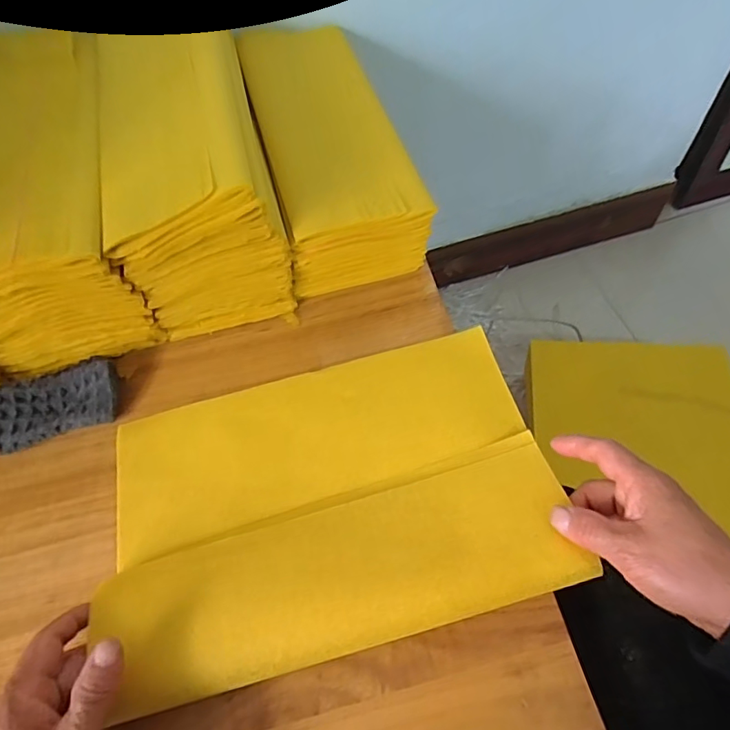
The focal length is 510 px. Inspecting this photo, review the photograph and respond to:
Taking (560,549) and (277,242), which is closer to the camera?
(560,549)

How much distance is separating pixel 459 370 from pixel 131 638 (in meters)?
0.293

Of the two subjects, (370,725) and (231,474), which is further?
(231,474)

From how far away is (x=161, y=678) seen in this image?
0.301m

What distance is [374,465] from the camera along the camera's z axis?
0.388m

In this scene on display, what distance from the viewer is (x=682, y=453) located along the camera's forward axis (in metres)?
0.747

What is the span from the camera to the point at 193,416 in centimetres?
42.3

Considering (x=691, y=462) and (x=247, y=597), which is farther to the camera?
(x=691, y=462)

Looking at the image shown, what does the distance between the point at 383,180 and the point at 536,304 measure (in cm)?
64.5

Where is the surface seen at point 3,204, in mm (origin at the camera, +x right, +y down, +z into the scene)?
(-271, -120, 383)

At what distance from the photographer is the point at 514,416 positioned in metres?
0.401

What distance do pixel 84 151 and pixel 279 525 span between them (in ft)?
1.112

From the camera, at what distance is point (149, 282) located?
410mm

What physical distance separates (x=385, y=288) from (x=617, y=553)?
0.945 ft

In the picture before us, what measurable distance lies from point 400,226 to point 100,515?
0.330 metres

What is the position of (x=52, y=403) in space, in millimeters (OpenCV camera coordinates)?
(-260, 32, 427)

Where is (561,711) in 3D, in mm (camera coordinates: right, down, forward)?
(116, 205, 303)

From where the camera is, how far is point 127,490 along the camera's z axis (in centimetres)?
39.7

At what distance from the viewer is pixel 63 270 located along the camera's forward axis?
370 mm

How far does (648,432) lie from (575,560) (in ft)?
1.763

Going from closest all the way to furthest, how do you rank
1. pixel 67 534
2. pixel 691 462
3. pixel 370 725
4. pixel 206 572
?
1. pixel 370 725
2. pixel 206 572
3. pixel 67 534
4. pixel 691 462

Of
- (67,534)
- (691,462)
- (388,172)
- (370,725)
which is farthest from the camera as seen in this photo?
(691,462)

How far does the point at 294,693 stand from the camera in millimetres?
323
